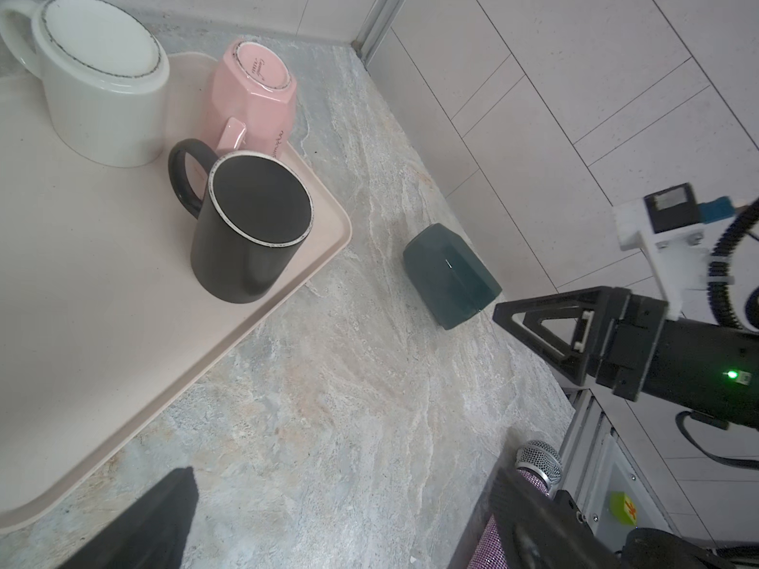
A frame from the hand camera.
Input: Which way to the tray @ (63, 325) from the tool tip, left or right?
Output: Left.
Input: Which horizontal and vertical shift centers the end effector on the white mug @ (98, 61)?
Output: Left 172 millimeters and up 123 millimeters.
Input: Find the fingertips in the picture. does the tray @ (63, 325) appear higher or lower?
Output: Higher.
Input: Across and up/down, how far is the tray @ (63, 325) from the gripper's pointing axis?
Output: Left 199 millimeters and down 32 millimeters.
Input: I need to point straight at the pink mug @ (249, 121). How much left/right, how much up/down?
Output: Left 79 millimeters and up 88 millimeters.
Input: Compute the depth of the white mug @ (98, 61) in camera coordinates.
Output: 224 millimeters.
